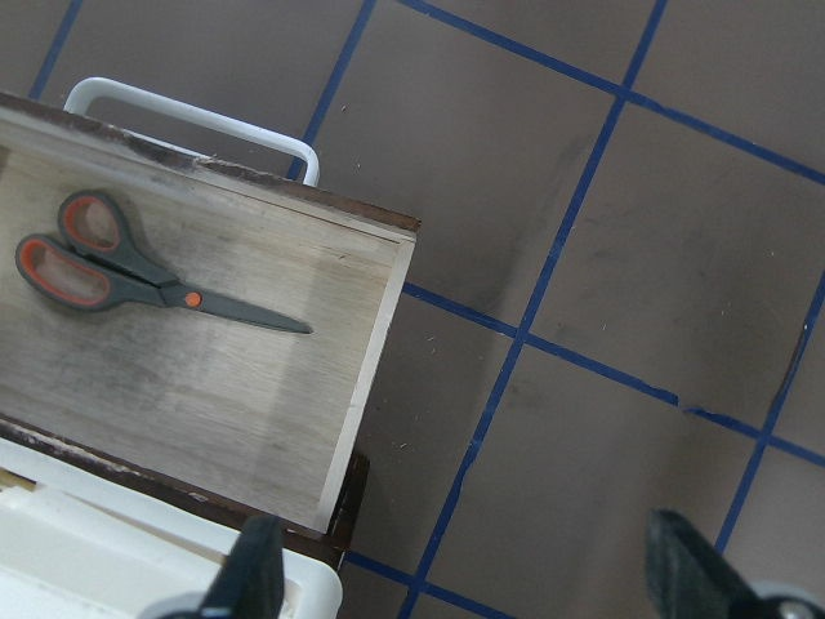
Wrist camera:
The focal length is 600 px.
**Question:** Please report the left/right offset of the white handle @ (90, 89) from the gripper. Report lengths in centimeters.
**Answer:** 22.3 cm left, more or less.

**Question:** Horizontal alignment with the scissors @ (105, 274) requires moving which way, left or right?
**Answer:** I'd say left.

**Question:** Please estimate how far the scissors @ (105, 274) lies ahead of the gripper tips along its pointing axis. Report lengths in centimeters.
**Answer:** Still 24.5 cm.

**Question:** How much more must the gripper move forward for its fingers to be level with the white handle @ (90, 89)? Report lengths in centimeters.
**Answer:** Estimated 24.1 cm.

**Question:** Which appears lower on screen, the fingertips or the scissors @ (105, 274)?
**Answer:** The fingertips are lower in the frame.

